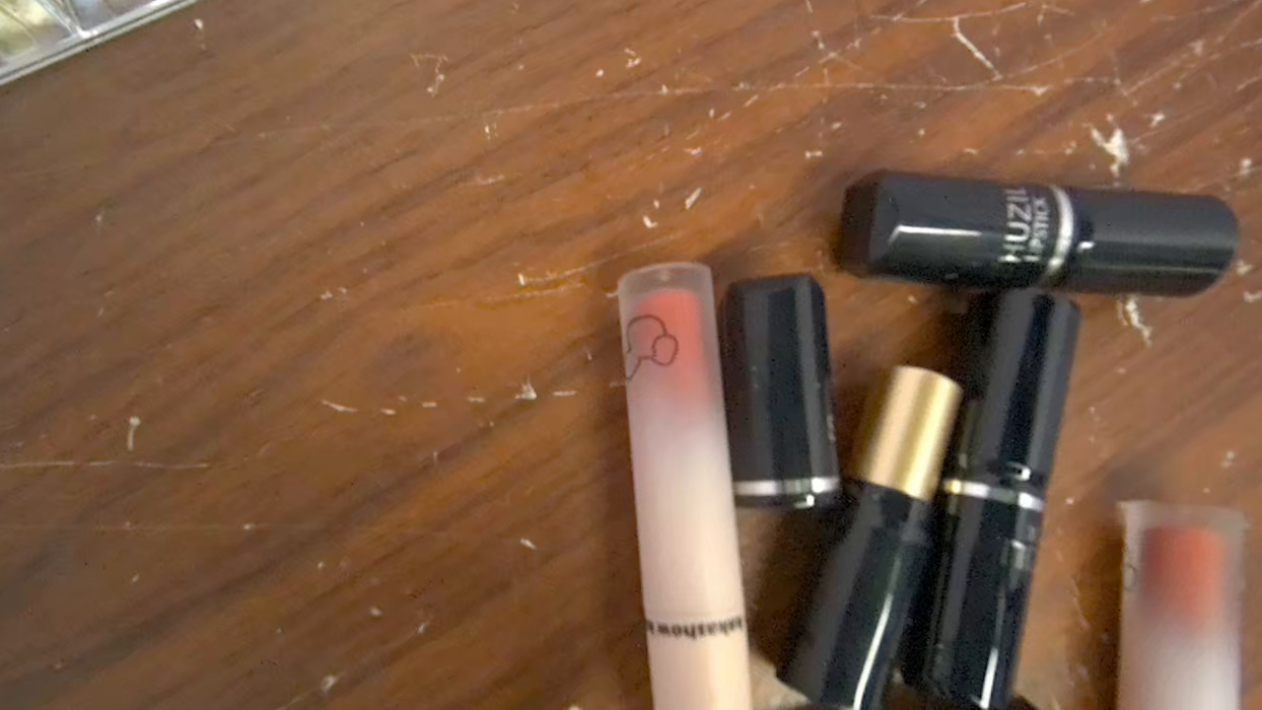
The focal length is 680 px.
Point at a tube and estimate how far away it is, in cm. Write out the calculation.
Pixel: (682, 470)
Edge pixels: (638, 538), (736, 529)
Size in the image = sqrt((736 - 638)**2 + (538 - 529)**2) = 98 px
True size ~ 1.9 cm
Depth = focal length * true size / size in the image = 680 * 1.9 / 98 = 13.2 cm
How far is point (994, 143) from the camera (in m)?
0.16
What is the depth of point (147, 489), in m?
0.13
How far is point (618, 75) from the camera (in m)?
0.15
